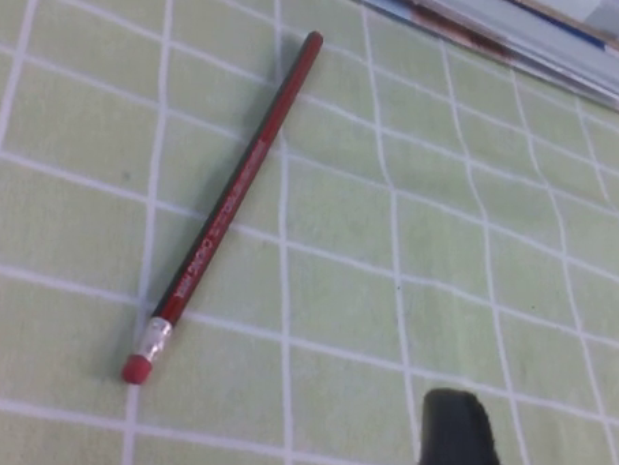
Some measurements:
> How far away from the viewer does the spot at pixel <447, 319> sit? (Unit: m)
~0.305 metres
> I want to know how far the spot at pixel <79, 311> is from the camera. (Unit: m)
~0.231 metres
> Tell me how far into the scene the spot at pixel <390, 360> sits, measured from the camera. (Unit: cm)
~27.9 centimetres
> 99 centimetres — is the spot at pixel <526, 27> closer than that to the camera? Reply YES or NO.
YES
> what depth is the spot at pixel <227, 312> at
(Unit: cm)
~25.6 centimetres
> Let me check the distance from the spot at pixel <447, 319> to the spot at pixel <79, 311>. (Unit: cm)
~13.7 centimetres
